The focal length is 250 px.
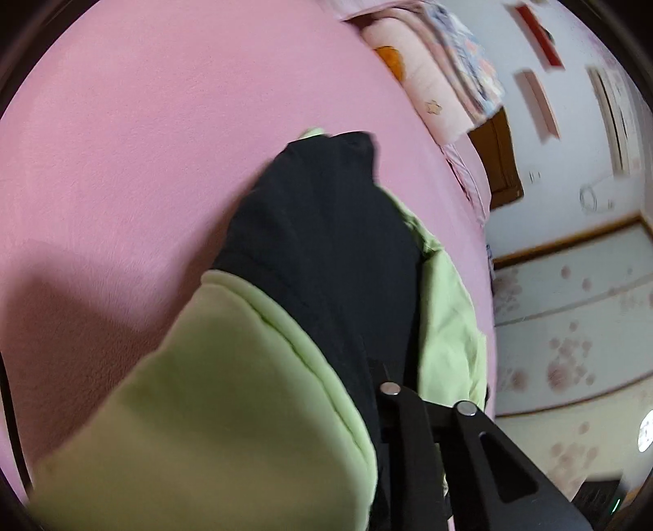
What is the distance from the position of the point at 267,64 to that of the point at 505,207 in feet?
6.66

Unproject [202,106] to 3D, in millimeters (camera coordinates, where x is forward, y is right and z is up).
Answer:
(113, -75, 103)

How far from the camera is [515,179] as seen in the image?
1302 mm

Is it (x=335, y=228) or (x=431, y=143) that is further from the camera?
(x=431, y=143)

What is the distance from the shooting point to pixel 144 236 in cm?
8.0

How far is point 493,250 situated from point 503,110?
1229 millimetres

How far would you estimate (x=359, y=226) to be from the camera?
0.20 m

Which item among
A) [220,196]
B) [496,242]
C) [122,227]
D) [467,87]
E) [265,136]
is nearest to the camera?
[122,227]

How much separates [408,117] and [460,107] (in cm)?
37.3

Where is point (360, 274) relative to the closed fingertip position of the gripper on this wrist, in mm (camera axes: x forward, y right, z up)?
(49, 26, 36)

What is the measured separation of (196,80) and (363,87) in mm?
427

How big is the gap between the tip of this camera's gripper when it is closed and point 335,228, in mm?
78

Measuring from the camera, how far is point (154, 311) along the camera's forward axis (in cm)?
7.9

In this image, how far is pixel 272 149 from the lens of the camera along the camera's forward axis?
154mm

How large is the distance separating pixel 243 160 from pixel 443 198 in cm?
67.2

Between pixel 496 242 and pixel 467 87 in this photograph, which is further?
pixel 496 242

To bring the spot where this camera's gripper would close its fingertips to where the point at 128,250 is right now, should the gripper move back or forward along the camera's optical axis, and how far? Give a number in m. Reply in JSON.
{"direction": "back", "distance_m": 0.056}

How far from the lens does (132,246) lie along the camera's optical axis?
7.6 centimetres

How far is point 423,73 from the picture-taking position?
0.72 m

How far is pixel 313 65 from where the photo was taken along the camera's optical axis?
0.855 feet

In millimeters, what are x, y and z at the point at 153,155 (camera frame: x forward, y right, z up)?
(87, -81, 57)

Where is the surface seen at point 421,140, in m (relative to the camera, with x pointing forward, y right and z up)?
(0.724, 0.334, 0.467)

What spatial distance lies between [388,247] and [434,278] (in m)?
0.07

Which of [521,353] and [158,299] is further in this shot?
[521,353]

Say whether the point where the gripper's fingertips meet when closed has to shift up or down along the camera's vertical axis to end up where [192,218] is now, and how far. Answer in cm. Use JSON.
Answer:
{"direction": "up", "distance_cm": 6.1}

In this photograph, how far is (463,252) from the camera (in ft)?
2.28

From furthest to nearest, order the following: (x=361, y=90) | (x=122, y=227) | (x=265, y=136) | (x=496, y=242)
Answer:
(x=496, y=242) > (x=361, y=90) > (x=265, y=136) > (x=122, y=227)
